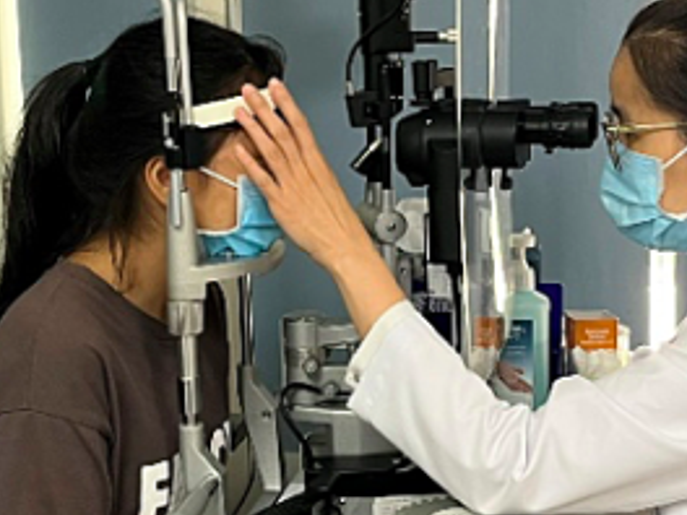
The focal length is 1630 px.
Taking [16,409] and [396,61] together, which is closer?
[16,409]

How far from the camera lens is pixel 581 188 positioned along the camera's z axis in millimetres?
2241

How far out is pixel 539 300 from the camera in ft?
5.77

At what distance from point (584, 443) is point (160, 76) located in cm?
50

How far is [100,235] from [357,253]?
0.82 feet

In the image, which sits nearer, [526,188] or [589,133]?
[589,133]

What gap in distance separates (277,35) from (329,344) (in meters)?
0.71

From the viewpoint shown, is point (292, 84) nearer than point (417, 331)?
No

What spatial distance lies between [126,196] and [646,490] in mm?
532

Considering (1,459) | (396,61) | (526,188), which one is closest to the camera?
(1,459)

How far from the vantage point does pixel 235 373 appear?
1700 mm

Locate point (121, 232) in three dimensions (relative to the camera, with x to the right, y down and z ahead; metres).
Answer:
(-0.20, -0.02, 1.49)

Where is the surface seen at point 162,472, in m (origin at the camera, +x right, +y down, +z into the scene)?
(-0.16, 0.19, 1.45)

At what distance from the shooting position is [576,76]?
86.7 inches

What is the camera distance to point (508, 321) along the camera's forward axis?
1.68m

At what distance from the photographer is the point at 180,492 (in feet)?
4.72

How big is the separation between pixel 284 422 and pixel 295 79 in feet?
2.48

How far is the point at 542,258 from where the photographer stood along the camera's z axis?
225 cm

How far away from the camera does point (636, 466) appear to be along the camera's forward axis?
52.5 inches

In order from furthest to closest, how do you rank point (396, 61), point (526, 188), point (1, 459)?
point (526, 188), point (396, 61), point (1, 459)

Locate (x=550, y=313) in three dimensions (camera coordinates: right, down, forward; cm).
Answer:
(24, 6, 185)

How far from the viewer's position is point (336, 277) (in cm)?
141

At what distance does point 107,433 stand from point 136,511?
0.33 feet
